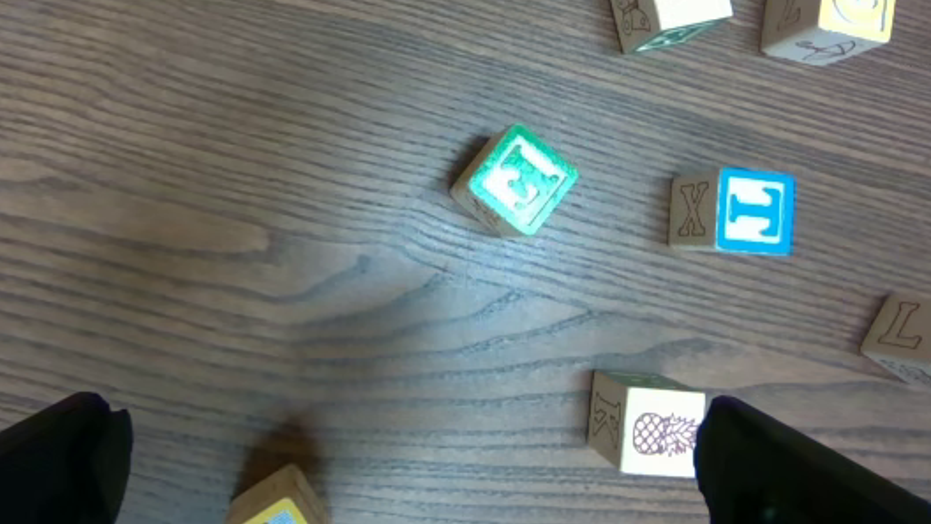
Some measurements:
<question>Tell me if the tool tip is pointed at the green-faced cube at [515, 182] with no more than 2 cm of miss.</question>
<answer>Nope.</answer>
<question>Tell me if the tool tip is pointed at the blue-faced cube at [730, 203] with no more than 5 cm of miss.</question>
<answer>Nope.</answer>
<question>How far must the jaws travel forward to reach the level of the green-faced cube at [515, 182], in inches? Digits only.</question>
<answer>5</answer>
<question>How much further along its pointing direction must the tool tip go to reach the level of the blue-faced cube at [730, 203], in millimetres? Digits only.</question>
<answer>121</answer>
